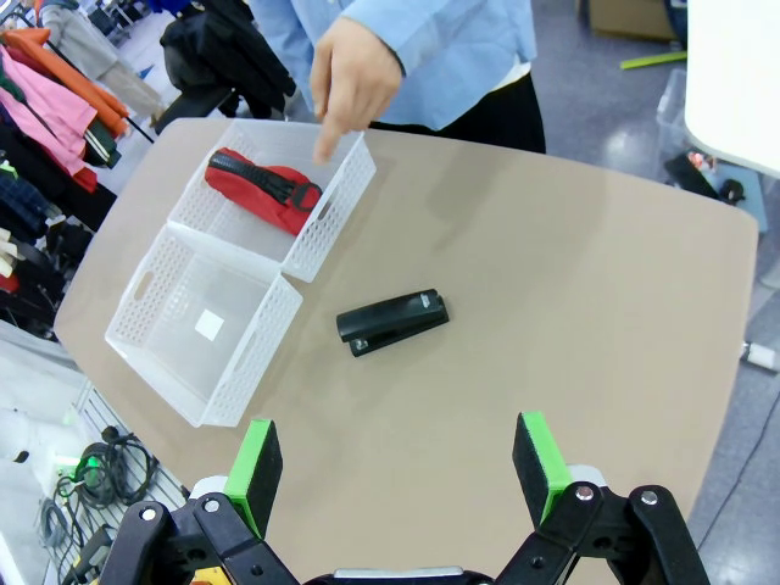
### To stack the small white label near (210, 323) on top of the black stapler near (369, 328), which way across the picture must the small white label near (210, 323) be moved, right or left?
right

### A tray lid slides in from the camera's right side. Which is hidden last: the black stapler near (369, 328) or the small white label near (210, 323)?
the small white label

